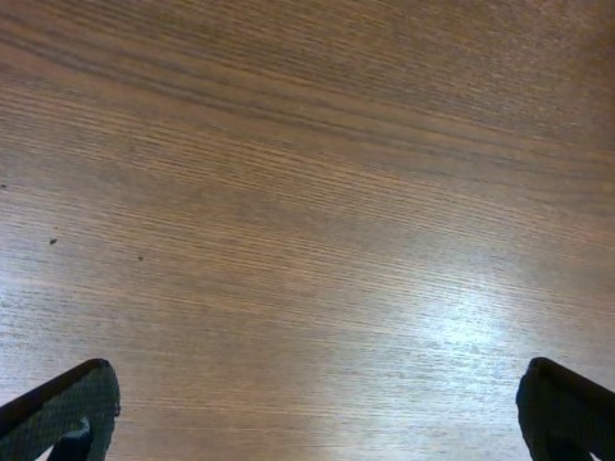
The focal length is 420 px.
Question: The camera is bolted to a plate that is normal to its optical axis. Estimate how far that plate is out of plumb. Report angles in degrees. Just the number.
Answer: 67

